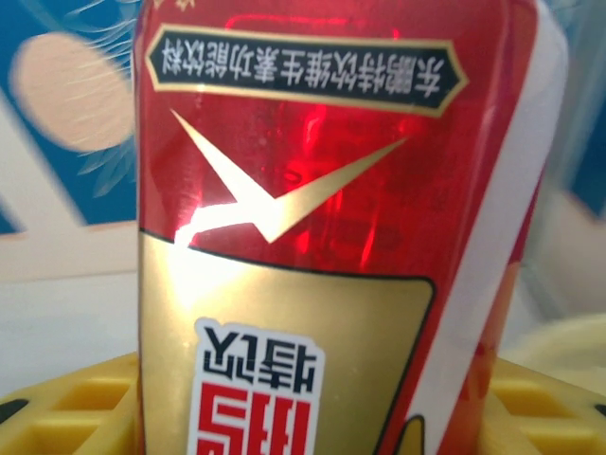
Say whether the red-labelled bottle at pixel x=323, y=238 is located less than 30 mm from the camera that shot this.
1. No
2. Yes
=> 1
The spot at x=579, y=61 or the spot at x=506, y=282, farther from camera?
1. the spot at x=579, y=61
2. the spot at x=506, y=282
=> 1
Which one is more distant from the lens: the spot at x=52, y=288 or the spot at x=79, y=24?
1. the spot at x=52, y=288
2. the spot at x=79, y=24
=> 1
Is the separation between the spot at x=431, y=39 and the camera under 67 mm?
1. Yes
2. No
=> 1
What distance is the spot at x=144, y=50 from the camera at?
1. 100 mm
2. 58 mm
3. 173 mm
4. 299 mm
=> 2
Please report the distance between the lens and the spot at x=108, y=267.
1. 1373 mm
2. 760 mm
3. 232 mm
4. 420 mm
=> 2
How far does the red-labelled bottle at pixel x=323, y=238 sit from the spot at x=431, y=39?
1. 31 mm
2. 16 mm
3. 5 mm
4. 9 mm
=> 1
